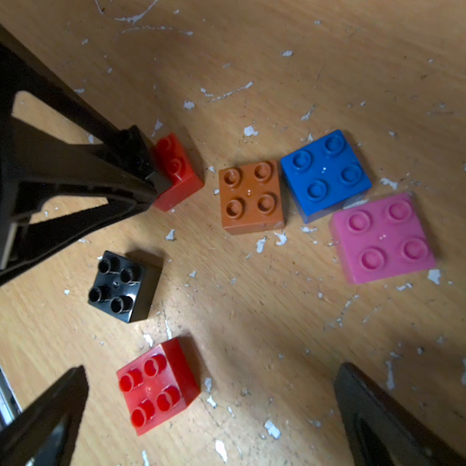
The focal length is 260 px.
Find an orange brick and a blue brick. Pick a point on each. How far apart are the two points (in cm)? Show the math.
Orange brick: pixel (250, 183), depth ≈ 13.7 cm
Blue brick: pixel (325, 177), depth ≈ 12.6 cm
Offset in the image plane ≈ 3.4 cm
Depth offset = 13.7 - 12.6 = 1.1 cm
Straight-line distance = √(offset in the image plane² + depth offset²) = √(3.4² + 1.1²) = 3.6 cm
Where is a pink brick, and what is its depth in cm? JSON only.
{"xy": [377, 230], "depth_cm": 11.5}
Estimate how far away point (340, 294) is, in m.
0.13
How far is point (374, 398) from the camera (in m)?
0.08
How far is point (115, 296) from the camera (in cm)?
14.4
